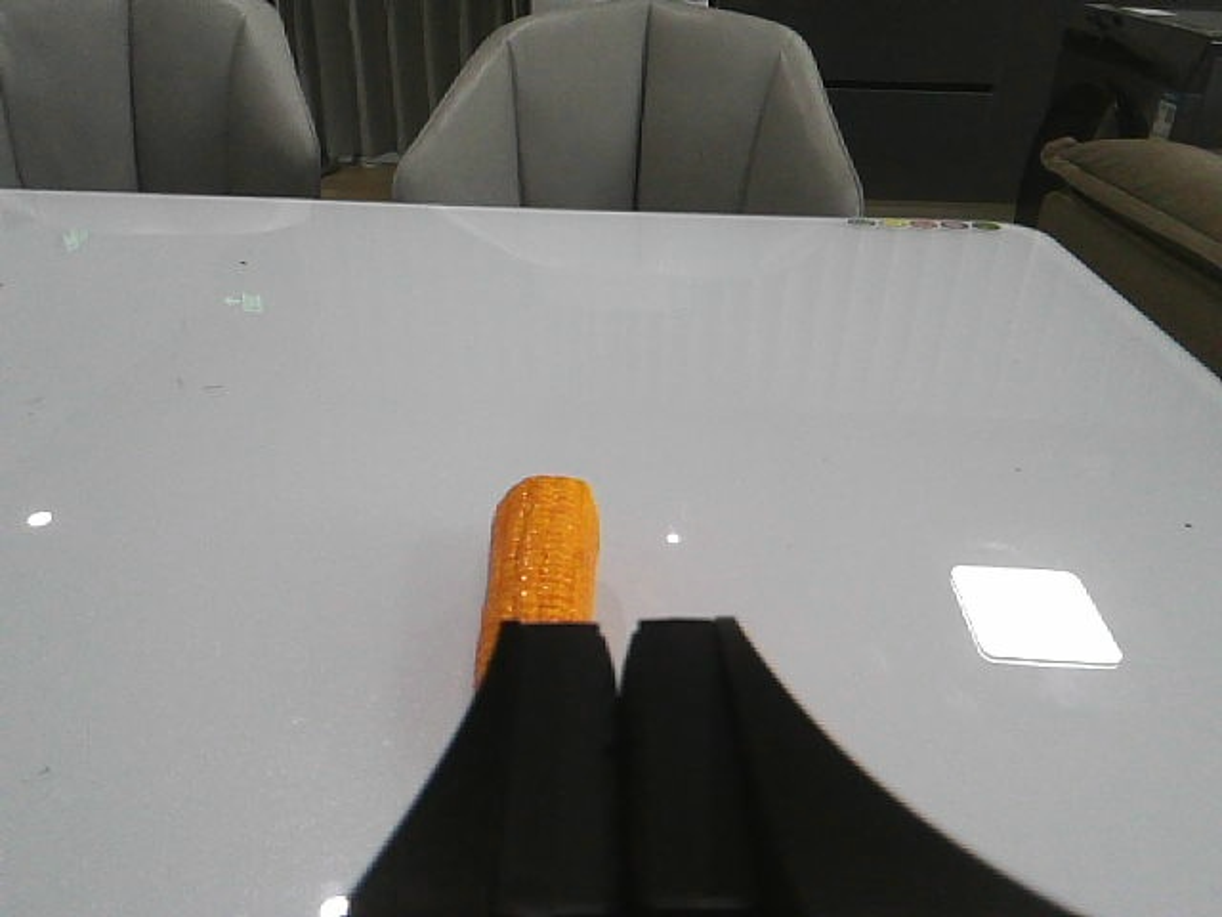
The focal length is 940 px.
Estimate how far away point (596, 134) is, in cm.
103.0
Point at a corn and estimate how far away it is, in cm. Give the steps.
Position in the image: (545, 526)
Opposite edges: (490, 576), (594, 589)
Size in pixels = √((594 − 490)² + (589 − 576)²) = 105 px
Actual size ≈ 3.8 cm
Distance from the camera = focal length × actual size ÷ size in pixels = 940 × 3.8 ÷ 105 = 34.0 cm
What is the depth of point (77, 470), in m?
0.461
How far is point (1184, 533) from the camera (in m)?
0.437
